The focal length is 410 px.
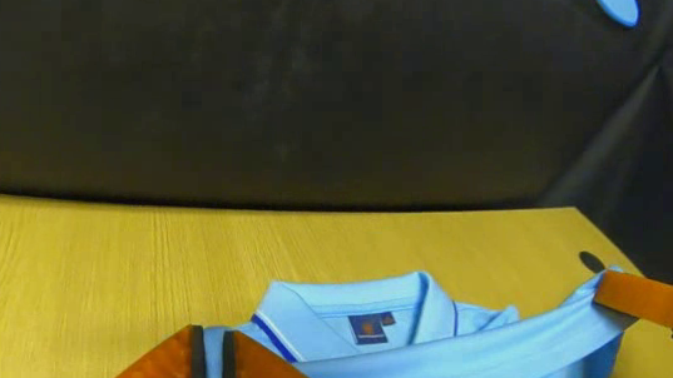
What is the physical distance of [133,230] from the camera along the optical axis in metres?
0.281

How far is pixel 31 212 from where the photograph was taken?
0.249 meters

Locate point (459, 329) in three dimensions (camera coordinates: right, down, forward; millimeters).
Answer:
(104, 124, 291)

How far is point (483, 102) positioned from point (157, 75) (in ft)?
0.909

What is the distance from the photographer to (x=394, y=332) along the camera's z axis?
0.274 metres

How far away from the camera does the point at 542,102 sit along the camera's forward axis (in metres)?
0.383

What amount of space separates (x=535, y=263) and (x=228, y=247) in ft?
1.110

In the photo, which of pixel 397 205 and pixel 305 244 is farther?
pixel 397 205

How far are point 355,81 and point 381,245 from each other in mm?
170

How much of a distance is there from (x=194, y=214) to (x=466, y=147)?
0.880ft

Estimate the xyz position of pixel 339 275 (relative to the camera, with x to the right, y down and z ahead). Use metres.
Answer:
(0.004, 0.079, 0.317)

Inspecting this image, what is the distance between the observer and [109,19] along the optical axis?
186mm

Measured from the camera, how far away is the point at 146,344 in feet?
0.671

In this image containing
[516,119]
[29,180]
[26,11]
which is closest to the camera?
[26,11]

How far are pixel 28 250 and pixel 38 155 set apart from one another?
0.265ft

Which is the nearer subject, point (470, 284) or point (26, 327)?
point (26, 327)

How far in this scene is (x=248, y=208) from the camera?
0.350 m

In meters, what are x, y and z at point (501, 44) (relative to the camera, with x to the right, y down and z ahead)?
(0.148, -0.131, 0.300)

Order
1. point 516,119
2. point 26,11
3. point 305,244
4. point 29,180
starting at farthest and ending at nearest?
point 516,119, point 305,244, point 29,180, point 26,11

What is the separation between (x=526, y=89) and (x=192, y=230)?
0.347 meters

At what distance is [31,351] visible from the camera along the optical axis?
0.531 ft

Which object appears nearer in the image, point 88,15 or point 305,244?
point 88,15

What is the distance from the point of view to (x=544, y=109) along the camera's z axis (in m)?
0.395
